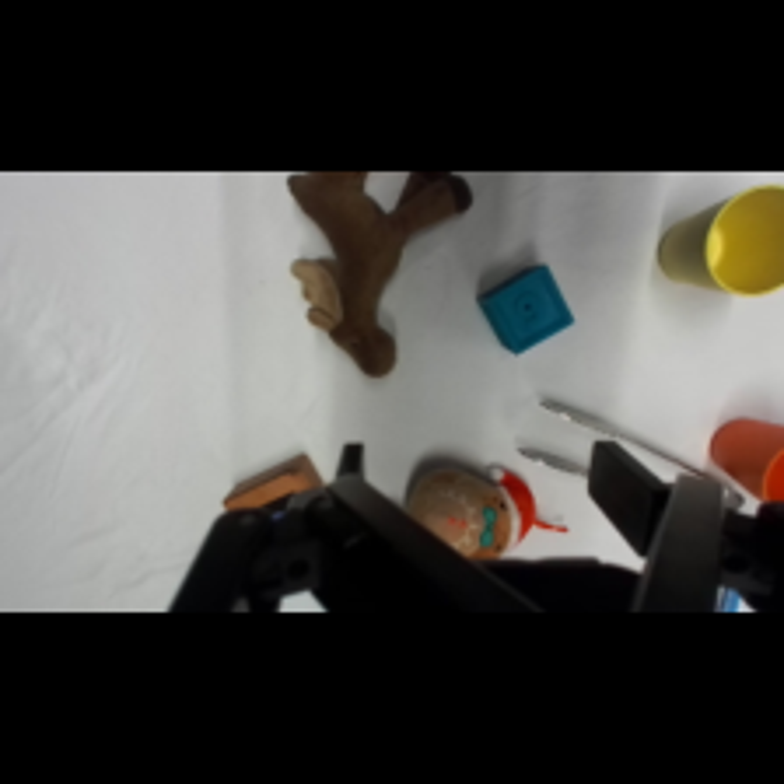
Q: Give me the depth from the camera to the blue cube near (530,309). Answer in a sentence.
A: The blue cube near (530,309) is at a depth of 14 inches.
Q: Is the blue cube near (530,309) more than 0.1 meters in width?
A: no
